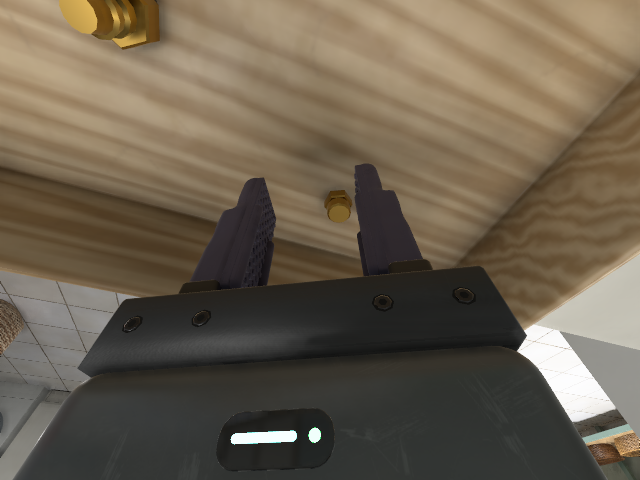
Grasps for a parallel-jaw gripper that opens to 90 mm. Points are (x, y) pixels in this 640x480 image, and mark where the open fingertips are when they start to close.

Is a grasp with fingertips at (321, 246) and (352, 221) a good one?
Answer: No

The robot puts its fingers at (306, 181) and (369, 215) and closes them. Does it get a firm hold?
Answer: Yes

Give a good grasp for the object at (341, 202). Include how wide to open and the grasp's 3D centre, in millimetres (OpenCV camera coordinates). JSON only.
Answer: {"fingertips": [[311, 203], [364, 198]], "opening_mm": 42, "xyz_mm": [14, -30, 214]}

